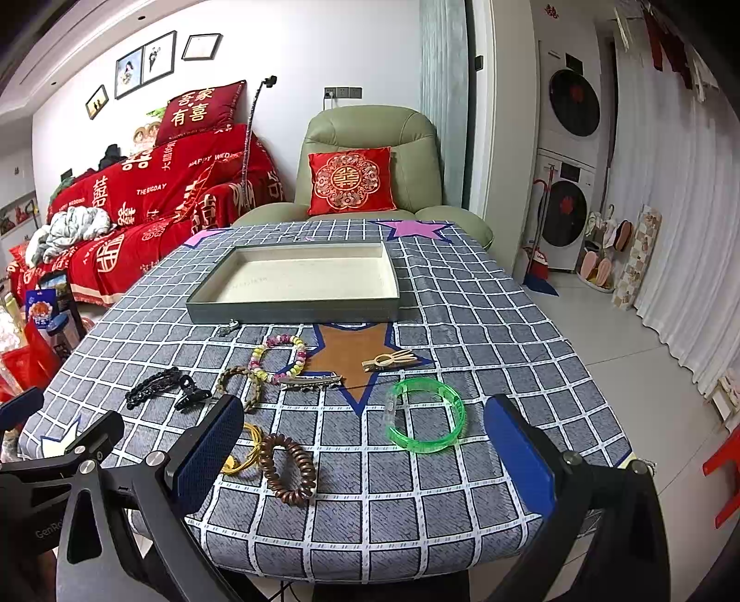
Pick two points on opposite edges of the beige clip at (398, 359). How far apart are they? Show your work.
Physical span ≈ 5.9 cm
Edges: (362, 365), (418, 356)
Span in pixels = √((418 − 362)² + (365 − 356)²) = 57 px
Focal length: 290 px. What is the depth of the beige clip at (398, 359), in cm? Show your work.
Depth = focal length × physical span ÷ span in pixels = 290 × 5.9 ÷ 57 = 30.0 cm
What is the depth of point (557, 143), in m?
1.27
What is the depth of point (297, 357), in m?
0.31
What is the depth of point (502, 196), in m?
1.26
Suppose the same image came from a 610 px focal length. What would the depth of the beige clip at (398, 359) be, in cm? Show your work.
Depth = focal length × physical span ÷ span in pixels = 610 × 5.9 ÷ 57 = 63.1 cm
